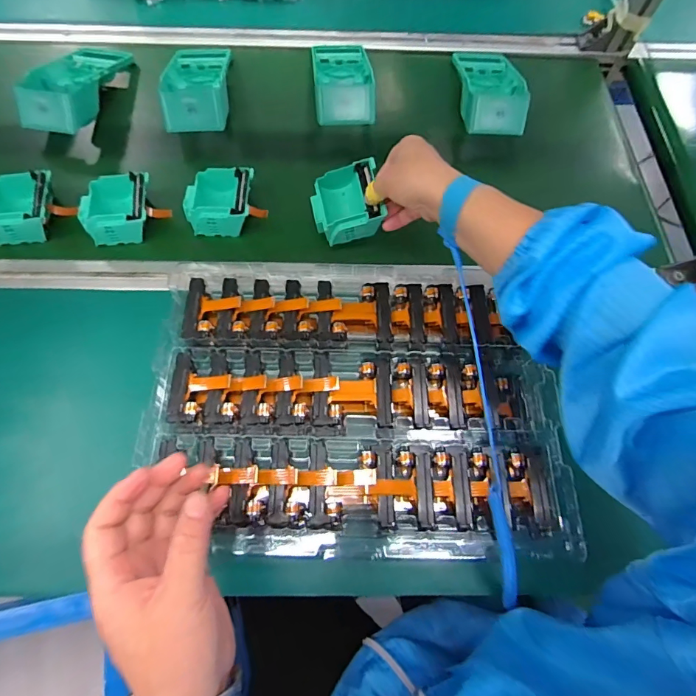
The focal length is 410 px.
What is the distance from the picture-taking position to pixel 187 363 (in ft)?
1.307

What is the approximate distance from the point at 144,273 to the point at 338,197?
0.244m

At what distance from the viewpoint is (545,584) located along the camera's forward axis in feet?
1.256

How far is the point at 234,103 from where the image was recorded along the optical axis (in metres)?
0.627

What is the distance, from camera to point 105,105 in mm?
612

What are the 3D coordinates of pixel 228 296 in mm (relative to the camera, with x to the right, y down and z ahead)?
(-123, -54, 426)

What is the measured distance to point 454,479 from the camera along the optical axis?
362mm

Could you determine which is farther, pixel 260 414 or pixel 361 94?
pixel 361 94

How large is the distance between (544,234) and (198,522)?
296 millimetres

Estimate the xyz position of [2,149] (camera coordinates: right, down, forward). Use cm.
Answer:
(-50.4, -29.0, 60.3)

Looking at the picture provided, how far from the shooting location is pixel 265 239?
0.515 m

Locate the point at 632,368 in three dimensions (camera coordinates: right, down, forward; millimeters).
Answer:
(172, 12, 249)

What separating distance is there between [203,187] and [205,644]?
46.0 centimetres

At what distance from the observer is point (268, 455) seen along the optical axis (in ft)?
1.197

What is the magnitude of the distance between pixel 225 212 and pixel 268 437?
270mm

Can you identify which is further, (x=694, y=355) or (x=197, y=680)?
(x=694, y=355)

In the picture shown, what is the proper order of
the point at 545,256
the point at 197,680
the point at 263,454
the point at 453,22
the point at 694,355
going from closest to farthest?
the point at 197,680
the point at 694,355
the point at 545,256
the point at 263,454
the point at 453,22

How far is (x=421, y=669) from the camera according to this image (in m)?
0.412

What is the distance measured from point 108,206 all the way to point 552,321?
0.490 m

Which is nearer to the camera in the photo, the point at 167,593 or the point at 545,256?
the point at 167,593

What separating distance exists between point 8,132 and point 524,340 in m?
0.775

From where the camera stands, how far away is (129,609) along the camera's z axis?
219mm

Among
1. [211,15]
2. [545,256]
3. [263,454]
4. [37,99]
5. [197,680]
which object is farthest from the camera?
[211,15]
